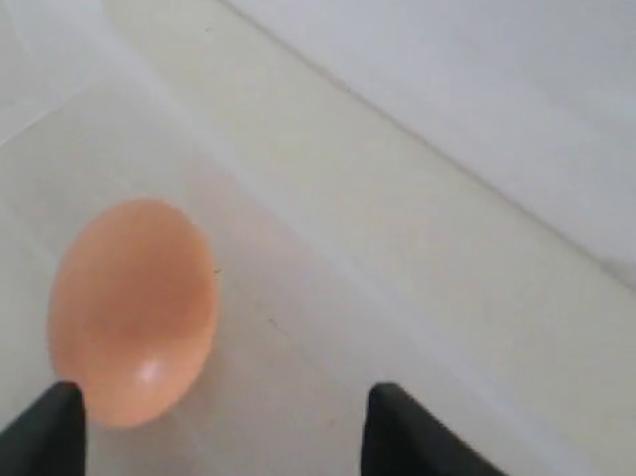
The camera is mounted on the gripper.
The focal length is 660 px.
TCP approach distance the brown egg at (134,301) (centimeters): 4.3
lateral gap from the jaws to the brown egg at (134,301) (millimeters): 22 left
